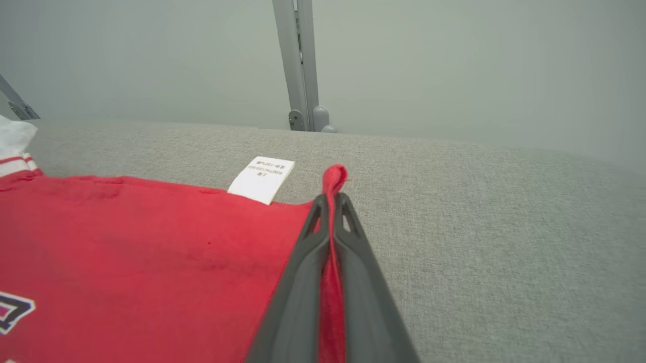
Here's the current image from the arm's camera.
The range from the camera to point 568,71 is 43.5 centimetres.
Weighing point 247,137 against point 162,65 for camera distance, the nearer is point 247,137.
Looking through the camera, point 454,337 is about 14.4 centimetres away.
Looking through the camera, point 525,283 is about 16.5 centimetres away.
As the crow flies, point 247,137 to point 162,65 is 46.7 centimetres.
